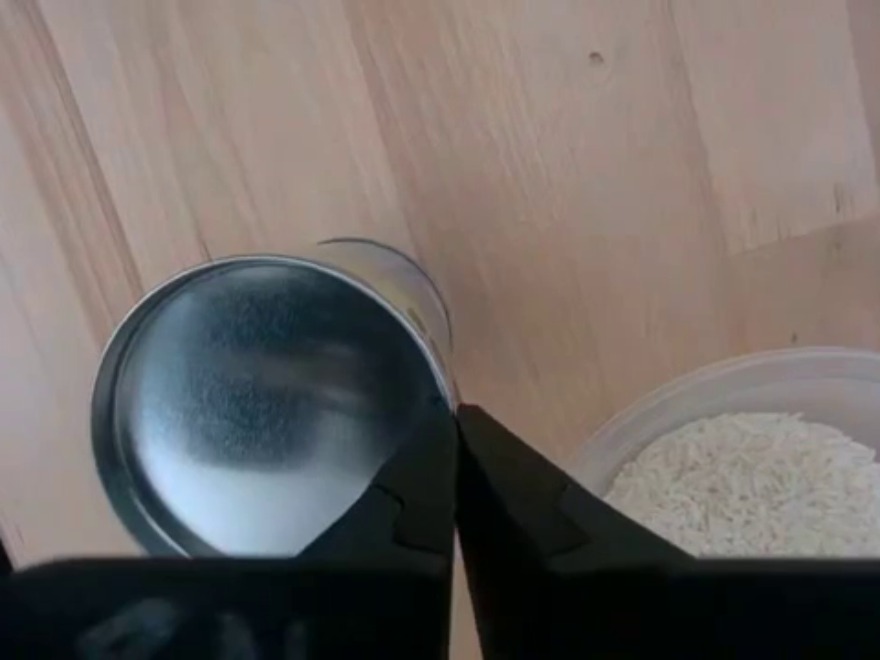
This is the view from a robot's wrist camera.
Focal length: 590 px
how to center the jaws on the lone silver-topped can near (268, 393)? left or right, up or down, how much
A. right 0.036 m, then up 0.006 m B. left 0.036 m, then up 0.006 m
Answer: B
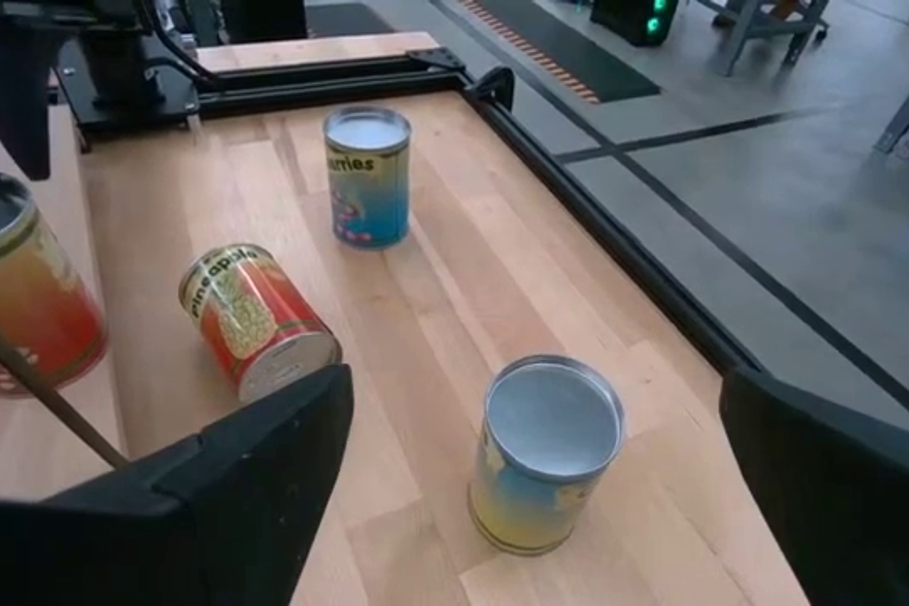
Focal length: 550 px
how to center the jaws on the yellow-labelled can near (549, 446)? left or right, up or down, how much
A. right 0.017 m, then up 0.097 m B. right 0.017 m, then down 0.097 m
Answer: B
